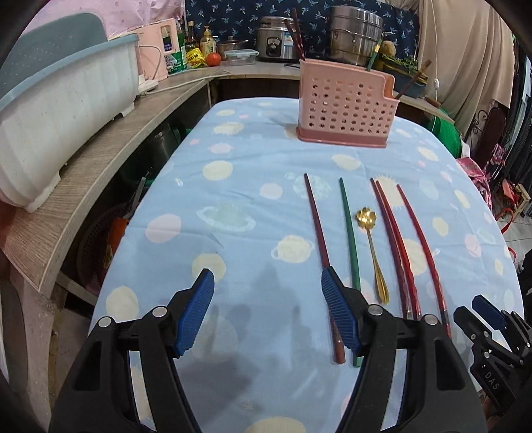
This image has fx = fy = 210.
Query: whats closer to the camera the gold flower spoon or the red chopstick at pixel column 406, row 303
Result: The red chopstick.
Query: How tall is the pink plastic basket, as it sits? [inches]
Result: 5.5 inches.
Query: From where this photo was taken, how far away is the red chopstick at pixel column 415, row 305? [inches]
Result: 6.2 inches.
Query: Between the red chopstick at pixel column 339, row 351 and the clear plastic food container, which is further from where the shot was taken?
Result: The clear plastic food container.
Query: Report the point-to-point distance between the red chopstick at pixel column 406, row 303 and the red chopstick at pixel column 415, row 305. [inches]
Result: 0.6 inches.
